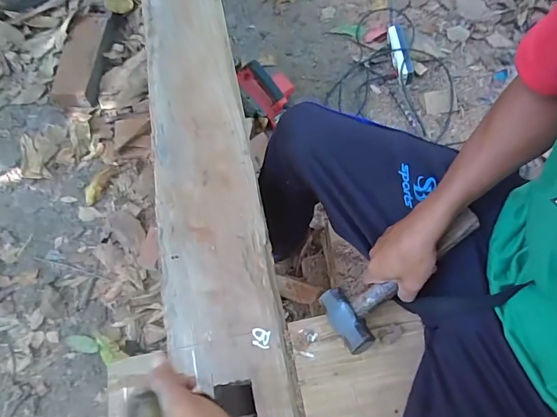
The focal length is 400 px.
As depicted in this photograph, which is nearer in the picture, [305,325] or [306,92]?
[305,325]

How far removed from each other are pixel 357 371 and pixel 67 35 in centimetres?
125.8

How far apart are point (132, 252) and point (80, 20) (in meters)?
0.78

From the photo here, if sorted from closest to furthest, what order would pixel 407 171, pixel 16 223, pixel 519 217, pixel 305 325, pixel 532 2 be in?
pixel 519 217
pixel 407 171
pixel 305 325
pixel 16 223
pixel 532 2

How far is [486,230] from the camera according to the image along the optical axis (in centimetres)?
46.7

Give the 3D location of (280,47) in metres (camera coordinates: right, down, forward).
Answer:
(0.006, -0.507, 1.242)

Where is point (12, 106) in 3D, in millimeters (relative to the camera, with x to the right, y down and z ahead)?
(-768, -294, 1179)

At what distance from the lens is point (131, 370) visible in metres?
0.54

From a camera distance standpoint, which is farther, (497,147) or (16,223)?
(16,223)

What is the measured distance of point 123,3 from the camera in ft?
4.23

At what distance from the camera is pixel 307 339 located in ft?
1.81

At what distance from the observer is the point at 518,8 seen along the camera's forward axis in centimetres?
121.2

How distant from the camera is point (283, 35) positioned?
4.143 ft

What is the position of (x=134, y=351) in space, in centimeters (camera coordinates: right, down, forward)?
(-31.6, 31.7, 88.9)

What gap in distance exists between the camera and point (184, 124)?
69.0cm

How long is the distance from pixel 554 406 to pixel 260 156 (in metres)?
0.84

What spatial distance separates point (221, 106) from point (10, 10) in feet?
3.52

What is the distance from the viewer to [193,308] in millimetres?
562

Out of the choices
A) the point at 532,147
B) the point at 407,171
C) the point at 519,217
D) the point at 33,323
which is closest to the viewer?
the point at 532,147

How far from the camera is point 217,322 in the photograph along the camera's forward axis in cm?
55.5

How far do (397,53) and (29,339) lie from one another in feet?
3.96

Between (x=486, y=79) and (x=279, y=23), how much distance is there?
2.183 feet

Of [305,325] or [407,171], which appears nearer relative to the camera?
[407,171]
